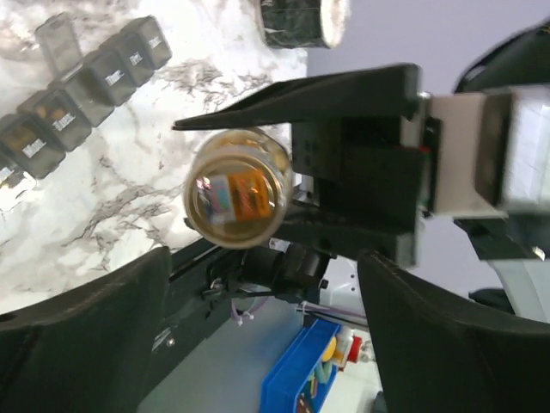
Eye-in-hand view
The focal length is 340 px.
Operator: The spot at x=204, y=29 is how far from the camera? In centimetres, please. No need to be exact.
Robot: 39
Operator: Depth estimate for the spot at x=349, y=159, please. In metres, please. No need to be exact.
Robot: 0.19
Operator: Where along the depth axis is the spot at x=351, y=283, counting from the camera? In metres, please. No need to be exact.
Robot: 0.46
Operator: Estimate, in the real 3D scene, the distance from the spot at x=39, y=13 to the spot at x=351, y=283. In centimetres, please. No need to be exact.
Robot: 42
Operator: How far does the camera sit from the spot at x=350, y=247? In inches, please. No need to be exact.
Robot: 7
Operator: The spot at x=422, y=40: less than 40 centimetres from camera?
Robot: No.
